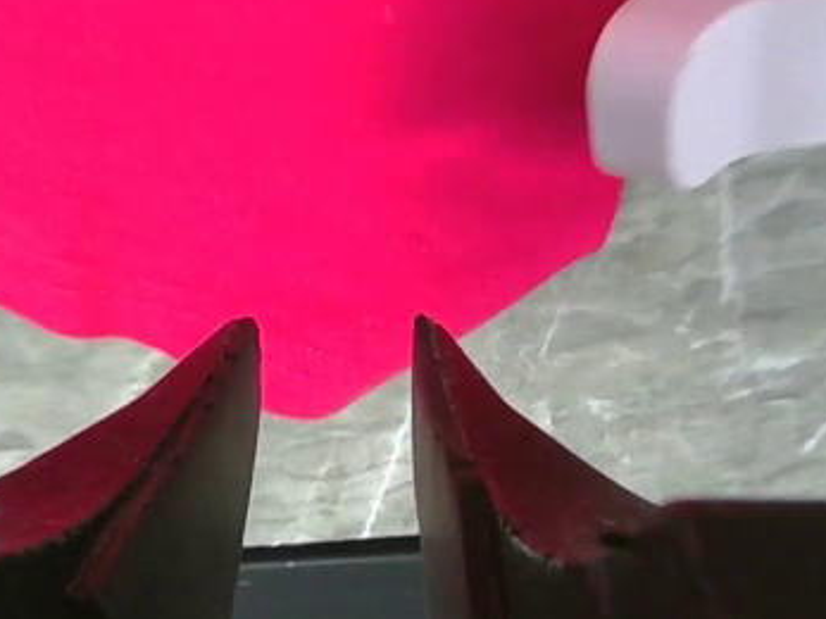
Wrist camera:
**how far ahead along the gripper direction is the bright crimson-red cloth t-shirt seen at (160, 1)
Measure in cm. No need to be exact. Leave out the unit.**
5

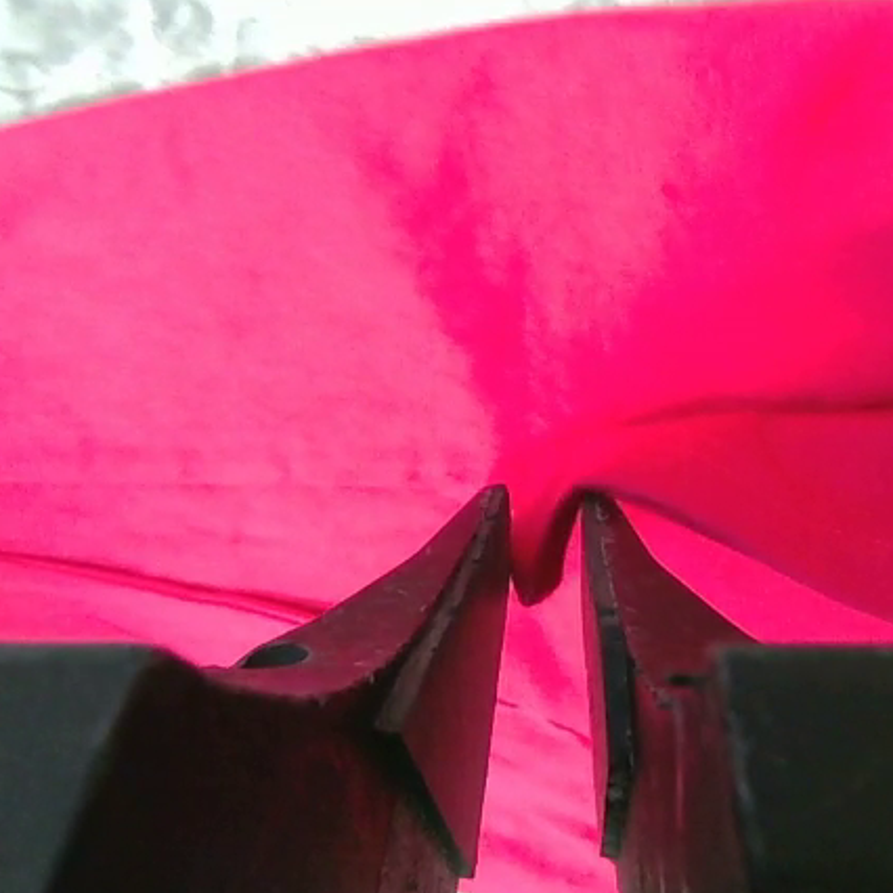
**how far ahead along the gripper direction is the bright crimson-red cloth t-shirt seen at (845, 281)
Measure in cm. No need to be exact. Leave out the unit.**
3

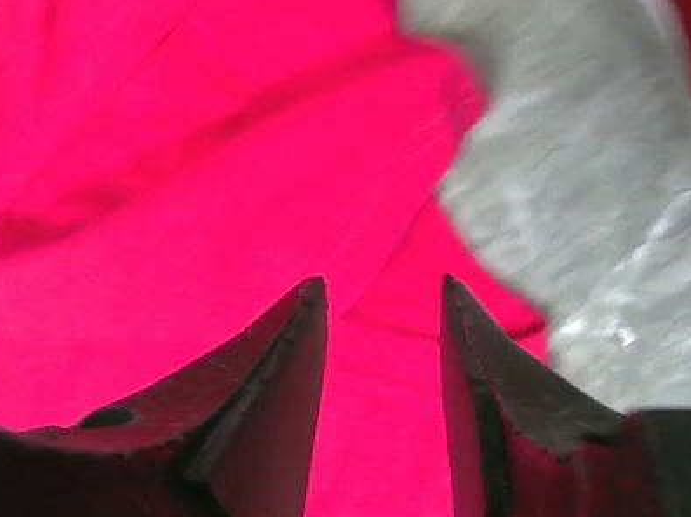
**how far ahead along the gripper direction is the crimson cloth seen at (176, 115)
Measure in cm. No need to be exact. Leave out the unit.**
9

